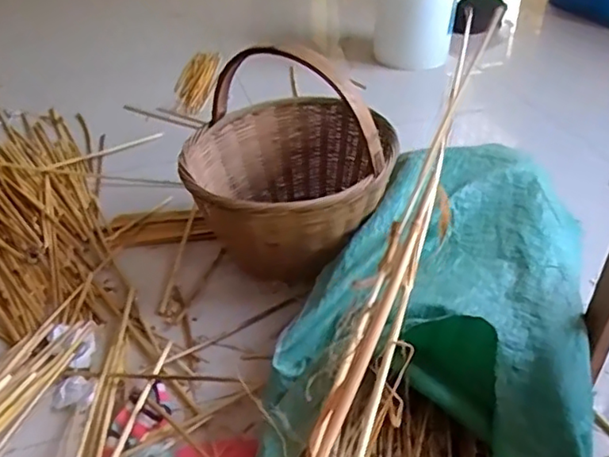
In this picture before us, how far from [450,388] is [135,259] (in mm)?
720

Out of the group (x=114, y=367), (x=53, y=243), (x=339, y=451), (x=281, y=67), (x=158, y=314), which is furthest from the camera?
(x=281, y=67)

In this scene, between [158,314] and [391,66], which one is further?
[391,66]

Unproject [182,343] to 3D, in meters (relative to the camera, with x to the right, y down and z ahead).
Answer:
(-0.219, 0.208, 1.093)

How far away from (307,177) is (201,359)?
528 millimetres

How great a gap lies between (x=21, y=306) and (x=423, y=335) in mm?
786

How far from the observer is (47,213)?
1.40m

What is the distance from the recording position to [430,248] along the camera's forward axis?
1.10 meters

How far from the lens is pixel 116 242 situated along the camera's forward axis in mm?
1328

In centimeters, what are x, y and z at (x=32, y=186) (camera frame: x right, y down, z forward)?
(-66.9, -10.3, 149.3)

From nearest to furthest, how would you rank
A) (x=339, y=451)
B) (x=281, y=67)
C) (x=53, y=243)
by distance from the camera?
(x=339, y=451) → (x=53, y=243) → (x=281, y=67)

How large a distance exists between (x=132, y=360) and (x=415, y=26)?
1.53 metres

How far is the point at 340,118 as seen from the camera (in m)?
1.35

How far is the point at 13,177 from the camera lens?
1.53m

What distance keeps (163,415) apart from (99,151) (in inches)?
36.85

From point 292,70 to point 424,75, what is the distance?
1.594 ft

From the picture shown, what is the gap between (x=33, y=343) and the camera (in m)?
1.09

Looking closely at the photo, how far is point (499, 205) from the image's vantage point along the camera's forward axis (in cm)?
112.3

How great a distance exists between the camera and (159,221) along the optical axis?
1.38 metres

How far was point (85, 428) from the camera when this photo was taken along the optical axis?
3.085ft

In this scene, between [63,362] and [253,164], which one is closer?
[63,362]

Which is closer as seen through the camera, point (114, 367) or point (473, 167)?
point (114, 367)

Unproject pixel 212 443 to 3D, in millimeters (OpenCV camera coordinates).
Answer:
(-143, 331, 937)
